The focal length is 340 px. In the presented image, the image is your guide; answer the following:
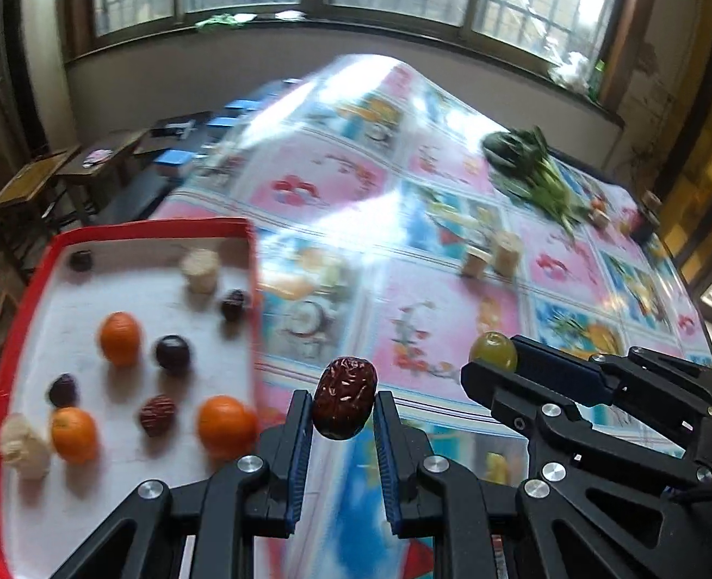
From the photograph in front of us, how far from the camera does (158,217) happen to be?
0.931ft

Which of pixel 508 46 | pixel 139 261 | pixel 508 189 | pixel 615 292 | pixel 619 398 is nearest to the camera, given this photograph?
pixel 619 398

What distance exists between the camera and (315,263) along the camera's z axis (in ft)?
0.943

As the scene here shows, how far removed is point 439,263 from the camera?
30.7cm

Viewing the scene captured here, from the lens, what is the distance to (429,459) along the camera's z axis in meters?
0.077

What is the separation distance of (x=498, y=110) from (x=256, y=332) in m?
1.344

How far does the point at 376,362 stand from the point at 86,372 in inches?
8.43

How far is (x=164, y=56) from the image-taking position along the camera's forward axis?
3.406ft

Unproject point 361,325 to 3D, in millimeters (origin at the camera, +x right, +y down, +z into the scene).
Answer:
(4, 27, 252)

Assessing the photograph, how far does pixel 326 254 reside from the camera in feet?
0.970

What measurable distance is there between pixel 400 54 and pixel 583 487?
1.353 metres

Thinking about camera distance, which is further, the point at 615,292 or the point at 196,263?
the point at 615,292

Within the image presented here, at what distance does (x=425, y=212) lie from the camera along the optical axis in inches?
14.12

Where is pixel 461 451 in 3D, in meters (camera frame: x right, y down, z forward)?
(0.071, 0.105, 0.196)

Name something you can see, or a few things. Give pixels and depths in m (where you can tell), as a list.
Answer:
- red-rimmed white tray (248, 271)
- green fruit (493, 351): 0.136 m
- desk (37, 184)
- fruit-print tablecloth (433, 299): 0.278 m
- wrinkled red date (345, 406): 0.109 m

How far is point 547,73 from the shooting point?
99.4cm

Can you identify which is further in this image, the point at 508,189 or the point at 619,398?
the point at 508,189

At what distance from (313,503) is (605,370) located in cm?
16.8
